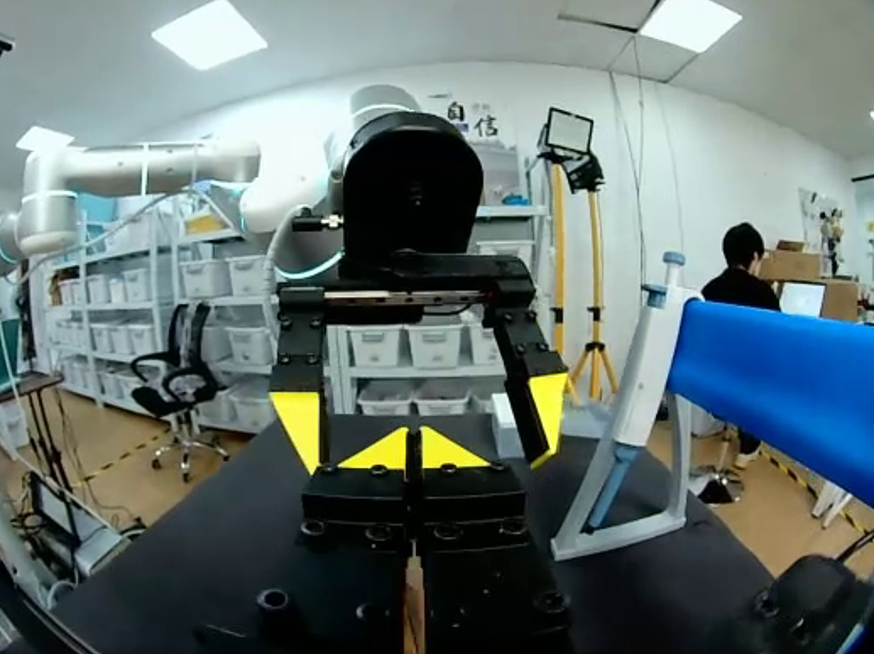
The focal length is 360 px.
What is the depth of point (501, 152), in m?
2.235
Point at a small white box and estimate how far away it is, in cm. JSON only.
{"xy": [377, 345], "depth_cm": 188.1}
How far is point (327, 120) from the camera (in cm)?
234.0
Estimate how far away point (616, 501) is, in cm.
34.7
